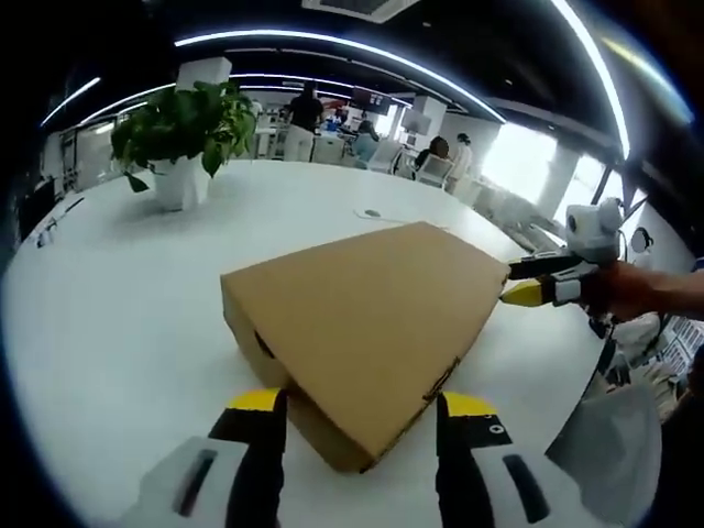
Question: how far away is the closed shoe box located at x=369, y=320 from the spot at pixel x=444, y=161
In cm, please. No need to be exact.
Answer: It's about 309 cm.

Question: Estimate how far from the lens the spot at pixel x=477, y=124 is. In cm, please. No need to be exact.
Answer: It's 376 cm away.

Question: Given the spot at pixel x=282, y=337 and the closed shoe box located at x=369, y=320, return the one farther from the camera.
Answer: The closed shoe box located at x=369, y=320 lies farther out.

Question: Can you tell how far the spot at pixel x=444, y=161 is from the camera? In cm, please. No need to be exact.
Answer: The spot at pixel x=444, y=161 sits about 254 cm away.

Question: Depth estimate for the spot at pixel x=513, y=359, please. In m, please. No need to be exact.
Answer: Roughly 0.29 m from the viewpoint.

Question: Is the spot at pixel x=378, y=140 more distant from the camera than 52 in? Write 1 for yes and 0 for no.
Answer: 1

